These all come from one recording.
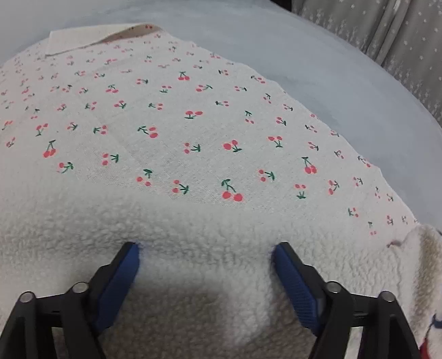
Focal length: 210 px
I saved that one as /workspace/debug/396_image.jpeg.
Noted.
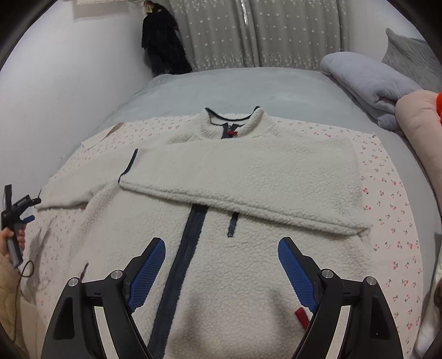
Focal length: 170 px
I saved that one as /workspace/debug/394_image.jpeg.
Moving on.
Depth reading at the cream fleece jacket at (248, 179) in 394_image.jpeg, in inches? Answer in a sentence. In camera coordinates, the cream fleece jacket at (248, 179) in 394_image.jpeg has a depth of 9.7 inches.
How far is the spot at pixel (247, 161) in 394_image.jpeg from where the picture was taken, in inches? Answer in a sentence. The photo places the spot at pixel (247, 161) in 394_image.jpeg at a depth of 10.8 inches.
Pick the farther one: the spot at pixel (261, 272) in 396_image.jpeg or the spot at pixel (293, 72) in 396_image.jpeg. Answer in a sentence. Comparing how far the spot at pixel (261, 272) in 396_image.jpeg and the spot at pixel (293, 72) in 396_image.jpeg are from the camera, the farther is the spot at pixel (293, 72) in 396_image.jpeg.
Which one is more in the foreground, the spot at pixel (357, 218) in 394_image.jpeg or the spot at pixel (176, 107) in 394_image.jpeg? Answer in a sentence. For the spot at pixel (357, 218) in 394_image.jpeg versus the spot at pixel (176, 107) in 394_image.jpeg, closer to the camera is the spot at pixel (357, 218) in 394_image.jpeg.
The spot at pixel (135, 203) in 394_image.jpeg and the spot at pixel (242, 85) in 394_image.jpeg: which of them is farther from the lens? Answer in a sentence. Checking the spot at pixel (135, 203) in 394_image.jpeg against the spot at pixel (242, 85) in 394_image.jpeg, the farther from the camera turns out to be the spot at pixel (242, 85) in 394_image.jpeg.
